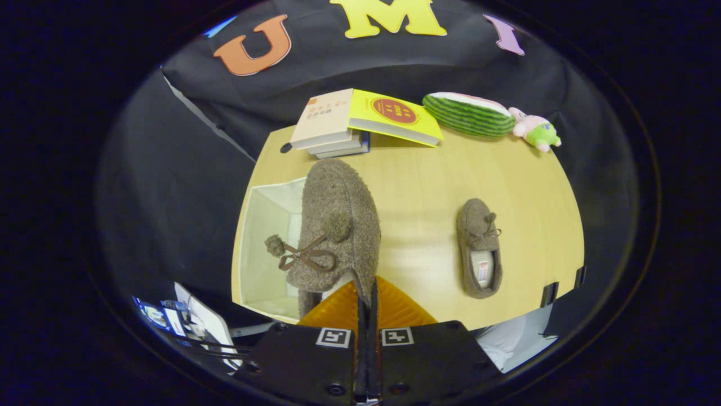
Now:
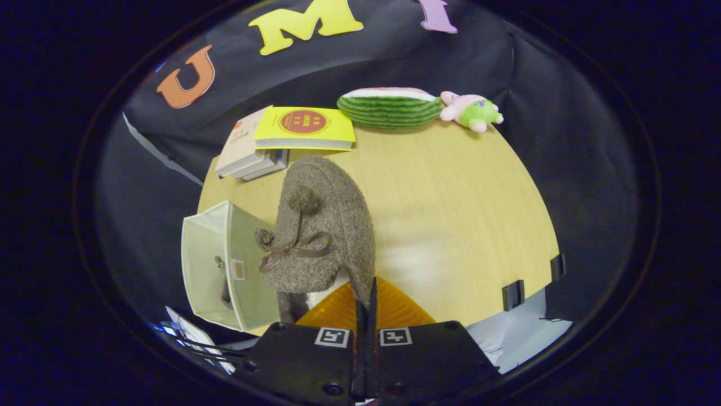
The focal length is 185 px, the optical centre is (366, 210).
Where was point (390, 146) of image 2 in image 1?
[471, 150]
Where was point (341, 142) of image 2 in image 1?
[430, 138]
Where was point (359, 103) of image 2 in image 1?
[452, 106]
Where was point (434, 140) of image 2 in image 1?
[506, 152]
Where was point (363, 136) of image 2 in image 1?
[446, 136]
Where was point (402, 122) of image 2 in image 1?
[485, 131]
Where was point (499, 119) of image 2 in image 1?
[558, 143]
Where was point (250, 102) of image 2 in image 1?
[326, 82]
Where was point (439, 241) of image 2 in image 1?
[510, 242]
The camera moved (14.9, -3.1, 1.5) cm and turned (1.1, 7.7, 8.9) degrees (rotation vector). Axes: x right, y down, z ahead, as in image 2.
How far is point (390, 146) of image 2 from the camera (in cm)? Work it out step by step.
Match in image 1: (471, 150)
Lens distortion: too large to triangulate
Estimated depth ≈ 49.5 cm
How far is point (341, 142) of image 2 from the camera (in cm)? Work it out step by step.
Match in image 1: (430, 138)
Lens distortion: too large to triangulate
Estimated depth ≈ 46.8 cm
